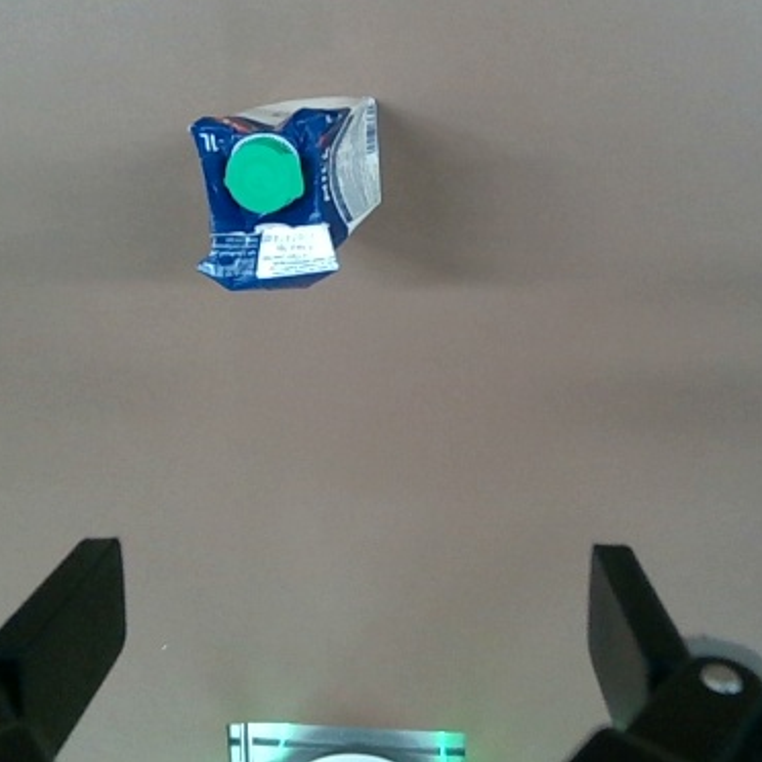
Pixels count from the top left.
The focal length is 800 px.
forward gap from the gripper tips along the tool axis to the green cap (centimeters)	18.4
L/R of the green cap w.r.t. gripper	left
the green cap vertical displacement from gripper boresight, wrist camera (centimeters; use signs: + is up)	+8.3
